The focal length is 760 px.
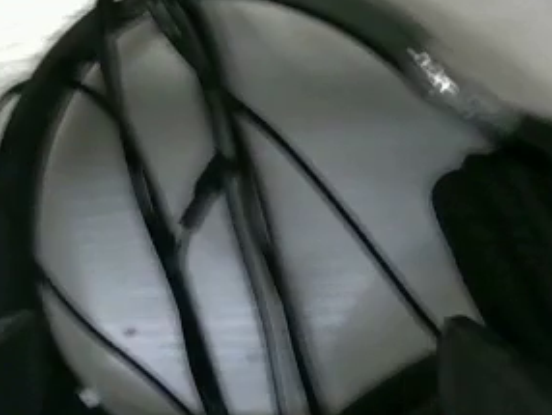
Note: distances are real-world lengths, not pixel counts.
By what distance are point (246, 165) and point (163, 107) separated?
0.028 meters

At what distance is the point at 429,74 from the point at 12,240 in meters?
0.121

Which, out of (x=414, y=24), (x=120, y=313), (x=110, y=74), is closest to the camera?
(x=414, y=24)

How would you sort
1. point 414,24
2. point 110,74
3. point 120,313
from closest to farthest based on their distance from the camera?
point 414,24 → point 110,74 → point 120,313

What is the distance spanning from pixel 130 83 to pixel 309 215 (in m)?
0.060

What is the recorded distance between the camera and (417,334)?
210 mm

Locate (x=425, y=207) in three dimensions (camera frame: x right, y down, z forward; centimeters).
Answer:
(3.9, 0.0, 19.9)

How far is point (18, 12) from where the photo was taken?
0.683ft

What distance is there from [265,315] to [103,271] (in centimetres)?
5.1

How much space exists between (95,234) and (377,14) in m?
0.104

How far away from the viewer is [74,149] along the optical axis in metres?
0.216

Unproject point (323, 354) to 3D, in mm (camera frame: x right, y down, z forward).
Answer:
(14, 42, 217)

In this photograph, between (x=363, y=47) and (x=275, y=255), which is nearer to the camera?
(x=363, y=47)

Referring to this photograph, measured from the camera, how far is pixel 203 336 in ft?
0.735

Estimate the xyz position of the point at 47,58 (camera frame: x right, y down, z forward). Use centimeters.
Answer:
(-5.9, -3.8, 19.5)

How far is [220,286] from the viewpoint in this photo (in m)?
0.218

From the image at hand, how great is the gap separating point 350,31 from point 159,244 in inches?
3.31

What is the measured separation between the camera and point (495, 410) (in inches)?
4.55

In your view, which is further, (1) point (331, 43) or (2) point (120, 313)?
(2) point (120, 313)

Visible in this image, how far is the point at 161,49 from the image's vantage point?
0.202m

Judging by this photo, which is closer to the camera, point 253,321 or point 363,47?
point 363,47

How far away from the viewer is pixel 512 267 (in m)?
0.140

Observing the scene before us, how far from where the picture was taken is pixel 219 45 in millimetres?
198
